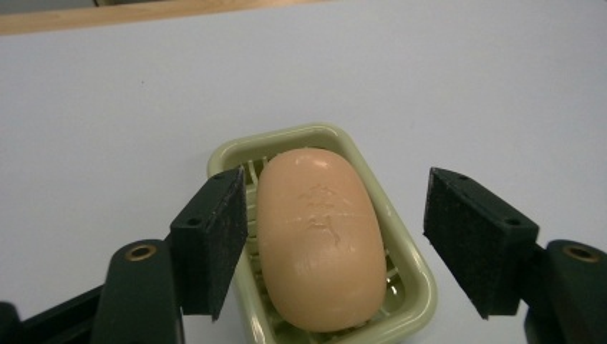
1. Of the point at (445, 238) and the soap dish seen at (415, 275), which sits deeper in the scene?
soap dish seen at (415, 275)
2. Need depth of the point at (46, 26) from the camera. In cm, please. Number only.
28.3
3. Which object lies further away from the lens, the point at (358, 161) or the point at (480, 247)?
point at (358, 161)
4. For this image, determine the depth of the point at (414, 306). In cm, please. Number only.
13.4
5. depth from camera for the point at (198, 230)
In cm, please. Number only.
6.7
6. Along the viewing direction, how far away is the point at (130, 232)? In cm, please. Number only.
17.3
